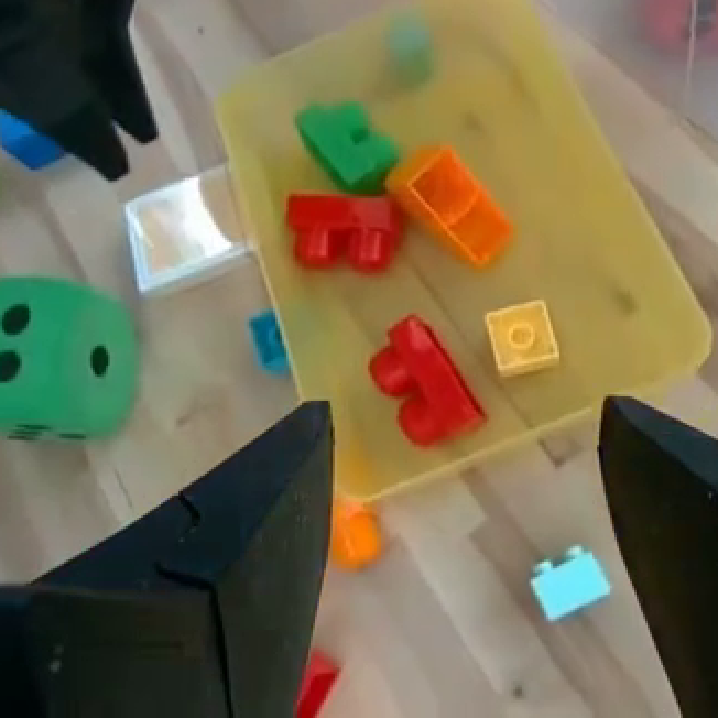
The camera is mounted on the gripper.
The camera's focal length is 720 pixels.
**Which of these two is closer to the gripper's fingertips: the green die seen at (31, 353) or the red block seen at (412, 373)?**
The red block

**With the red block seen at (412, 373) as the reference, is the light blue block seen at (571, 584) to its left or right in the image?**
Right

**Answer down or up: on screen, which way is the green die from the light blue block seen at (571, 584)?**
Up

**Would the gripper fingertips overshoot the light blue block seen at (571, 584) given a forward move of 9 cm? (yes/no)**
No

